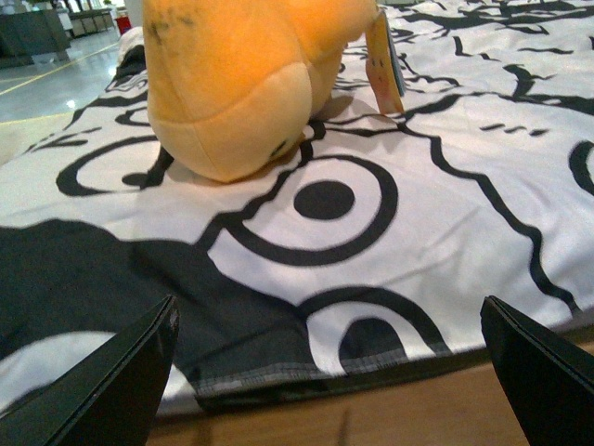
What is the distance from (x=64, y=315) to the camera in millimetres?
166

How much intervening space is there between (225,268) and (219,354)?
0.040m

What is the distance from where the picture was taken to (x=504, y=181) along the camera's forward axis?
0.207 meters

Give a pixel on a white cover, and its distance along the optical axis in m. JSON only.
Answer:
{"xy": [445, 214], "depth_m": 0.193}

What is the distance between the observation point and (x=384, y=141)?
0.847 feet

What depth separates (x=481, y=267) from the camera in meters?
0.179

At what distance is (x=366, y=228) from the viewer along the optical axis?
191mm

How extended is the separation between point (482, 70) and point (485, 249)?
0.316 metres

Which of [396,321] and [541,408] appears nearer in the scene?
[541,408]

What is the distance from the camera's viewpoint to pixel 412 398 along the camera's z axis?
167 millimetres

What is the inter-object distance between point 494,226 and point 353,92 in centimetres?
22.5

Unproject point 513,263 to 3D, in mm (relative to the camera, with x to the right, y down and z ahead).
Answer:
(106, 18, 180)

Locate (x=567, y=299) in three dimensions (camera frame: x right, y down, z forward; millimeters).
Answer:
(133, 36, 180)

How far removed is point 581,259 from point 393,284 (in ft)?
0.312

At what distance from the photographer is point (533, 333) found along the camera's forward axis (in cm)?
8.3

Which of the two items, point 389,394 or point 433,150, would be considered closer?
point 389,394

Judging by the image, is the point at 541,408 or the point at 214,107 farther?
the point at 214,107

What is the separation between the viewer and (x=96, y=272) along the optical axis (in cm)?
17.7
